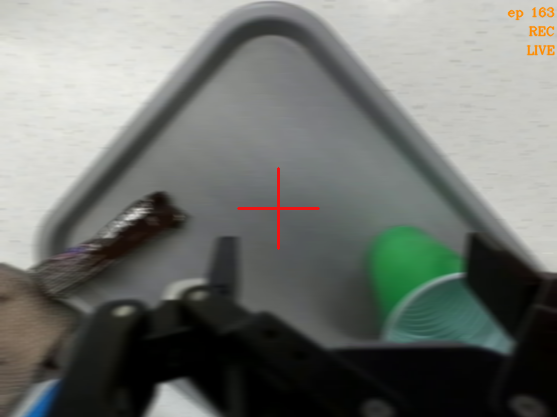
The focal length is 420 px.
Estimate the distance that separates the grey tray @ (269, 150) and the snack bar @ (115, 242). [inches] Around 5.4 in.
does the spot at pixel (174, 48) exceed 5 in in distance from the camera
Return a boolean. true
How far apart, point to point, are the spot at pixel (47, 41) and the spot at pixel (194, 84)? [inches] It's about 4.4 in.
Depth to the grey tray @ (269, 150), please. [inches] The camera is 13.0 in from the grey tray @ (269, 150).
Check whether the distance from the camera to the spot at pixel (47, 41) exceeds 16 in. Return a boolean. false
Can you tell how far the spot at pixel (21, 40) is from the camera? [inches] Looks like 12.0 in.
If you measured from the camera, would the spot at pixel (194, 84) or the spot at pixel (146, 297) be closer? The spot at pixel (194, 84) is closer.
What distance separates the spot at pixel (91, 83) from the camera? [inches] 12.4 in or so.
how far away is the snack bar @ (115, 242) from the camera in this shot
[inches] Close to 12.7 in.
